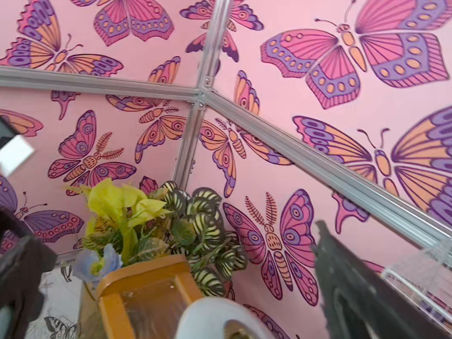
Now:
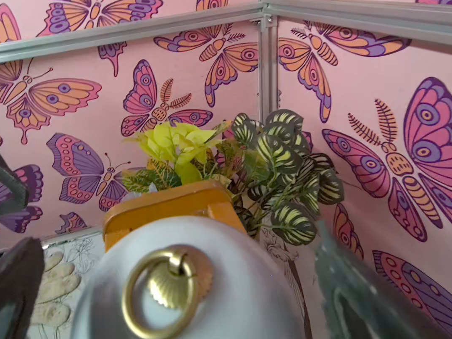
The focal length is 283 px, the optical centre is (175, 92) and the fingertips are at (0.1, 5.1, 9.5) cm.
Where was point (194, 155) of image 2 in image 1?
[144, 221]
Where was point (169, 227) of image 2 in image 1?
[219, 306]
